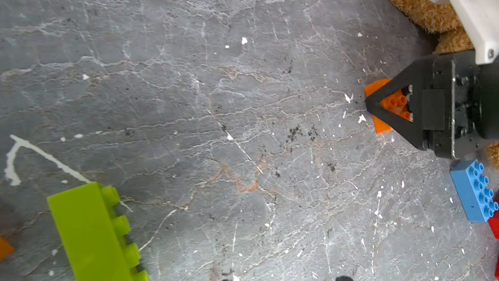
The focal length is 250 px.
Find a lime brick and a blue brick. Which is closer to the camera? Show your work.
Lime brick: at (97, 255), depth ≈ 12.1 cm
Blue brick: at (472, 192), depth ≈ 30.0 cm
Depths: 12.1 < 30.0
Closer: lime brick
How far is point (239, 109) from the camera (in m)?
0.200
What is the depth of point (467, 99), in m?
0.178
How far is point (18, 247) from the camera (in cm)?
13.1
